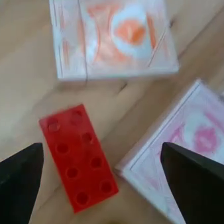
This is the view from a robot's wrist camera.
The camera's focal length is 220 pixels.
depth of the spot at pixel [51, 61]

~0.162 metres.

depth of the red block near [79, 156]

~0.136 metres.

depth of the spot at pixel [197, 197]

~0.082 metres.

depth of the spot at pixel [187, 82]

~0.190 metres.

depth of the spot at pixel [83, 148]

~0.138 metres.

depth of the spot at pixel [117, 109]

~0.169 metres.

